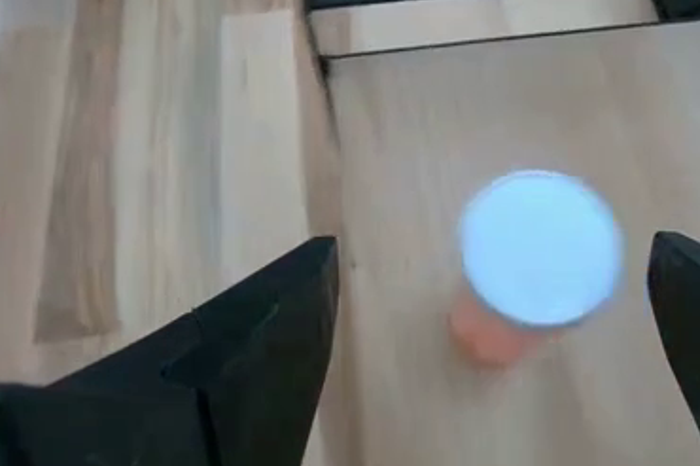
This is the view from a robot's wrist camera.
Query: how much the gripper must go left-right, up-down and front-back for touching the white cap at (536, 252) in centimetres?
Result: right by 0.5 cm, up by 0.7 cm, back by 1.0 cm
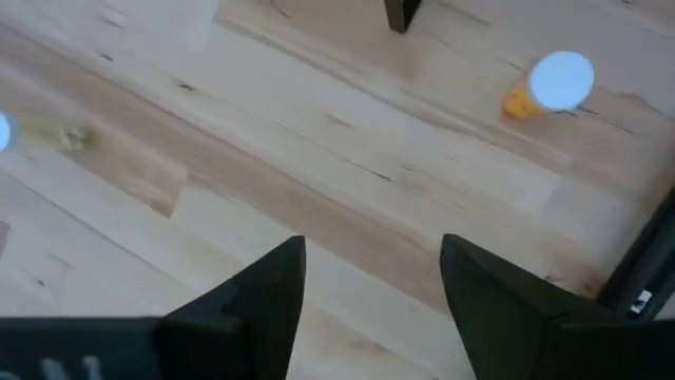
Query: how much the gripper must go left-right, up-down and front-back for touching the small orange bottle at (548, 84) in centimetres?
Result: right by 8.5 cm, up by 4.7 cm, forward by 6.7 cm
